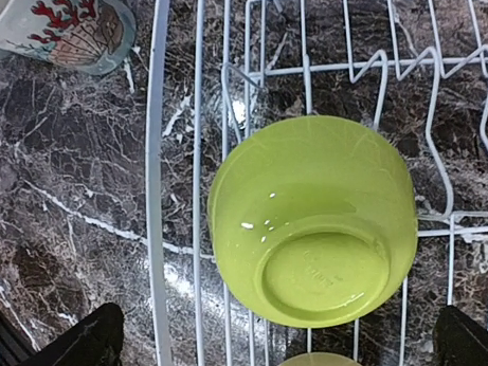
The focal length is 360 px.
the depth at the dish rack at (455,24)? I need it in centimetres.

About 23.8 centimetres.

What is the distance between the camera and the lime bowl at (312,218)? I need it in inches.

Approximately 5.4 inches.

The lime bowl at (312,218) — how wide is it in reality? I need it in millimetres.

It's about 93 millimetres across.

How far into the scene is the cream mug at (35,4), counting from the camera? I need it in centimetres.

Roughly 19.3 centimetres from the viewpoint.

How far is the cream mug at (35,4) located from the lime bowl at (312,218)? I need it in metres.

approx 0.221 metres

